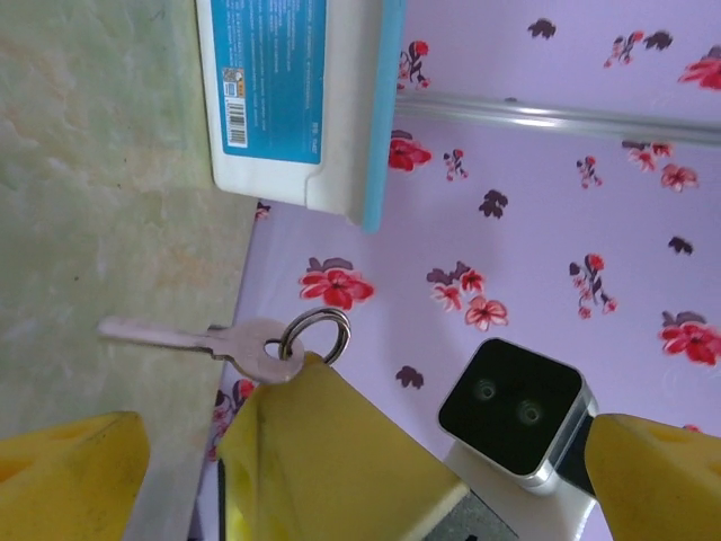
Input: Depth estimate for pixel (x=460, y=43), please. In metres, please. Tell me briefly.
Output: The depth is 0.708 m.
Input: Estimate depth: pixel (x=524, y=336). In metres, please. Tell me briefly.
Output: Maybe 0.699 m.
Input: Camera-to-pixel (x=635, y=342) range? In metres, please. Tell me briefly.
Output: 0.701 m from the camera.
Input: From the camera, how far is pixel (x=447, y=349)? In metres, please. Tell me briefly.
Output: 0.687 m, roughly.
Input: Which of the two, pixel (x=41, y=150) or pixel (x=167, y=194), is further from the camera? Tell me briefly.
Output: Pixel (x=167, y=194), it's more distant.
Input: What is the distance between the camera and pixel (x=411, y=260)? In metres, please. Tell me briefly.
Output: Looks like 0.736 m.
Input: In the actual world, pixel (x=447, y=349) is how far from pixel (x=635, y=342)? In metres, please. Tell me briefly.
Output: Roughly 0.305 m.
